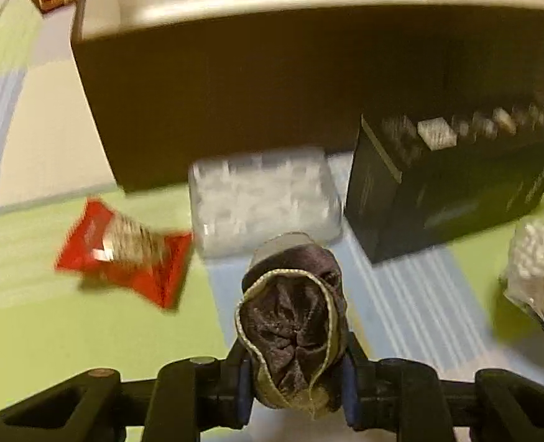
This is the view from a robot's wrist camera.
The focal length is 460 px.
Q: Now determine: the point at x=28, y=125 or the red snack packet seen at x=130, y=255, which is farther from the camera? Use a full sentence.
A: Of the point at x=28, y=125 and the red snack packet seen at x=130, y=255, the one with the larger depth is the point at x=28, y=125.
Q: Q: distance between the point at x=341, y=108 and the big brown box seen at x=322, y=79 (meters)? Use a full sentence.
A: The Euclidean distance from the point at x=341, y=108 to the big brown box seen at x=322, y=79 measures 0.029 m.
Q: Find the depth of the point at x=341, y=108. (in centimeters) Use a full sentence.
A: From the viewpoint of this photo, the point at x=341, y=108 is 28.0 cm away.
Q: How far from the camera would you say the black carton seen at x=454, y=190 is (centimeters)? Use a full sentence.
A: The range from the camera to the black carton seen at x=454, y=190 is 22.7 cm.
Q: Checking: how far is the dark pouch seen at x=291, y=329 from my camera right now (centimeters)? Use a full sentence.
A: Seen from the camera, the dark pouch seen at x=291, y=329 lies at a depth of 12.0 cm.
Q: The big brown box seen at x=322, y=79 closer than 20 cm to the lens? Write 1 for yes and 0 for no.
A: 0
